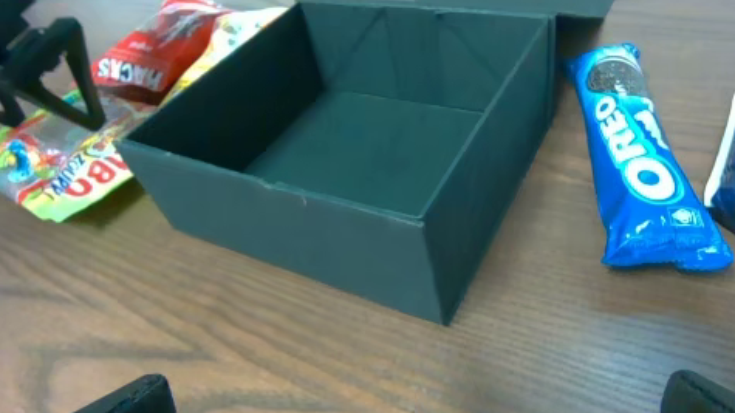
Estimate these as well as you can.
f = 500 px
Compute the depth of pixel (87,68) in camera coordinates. 38.3 centimeters
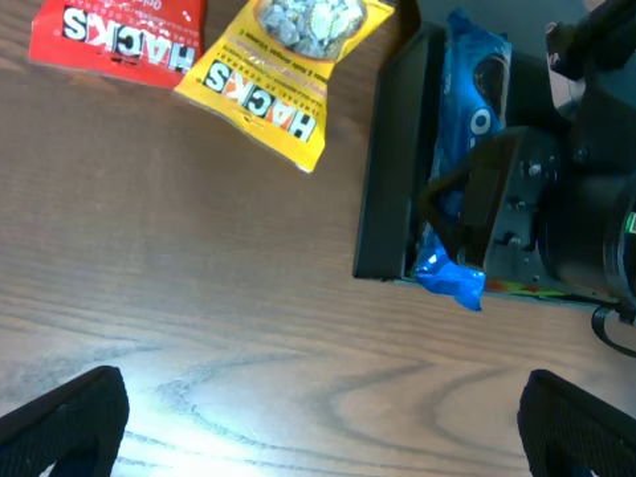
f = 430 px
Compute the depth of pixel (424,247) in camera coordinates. 27.3 centimeters
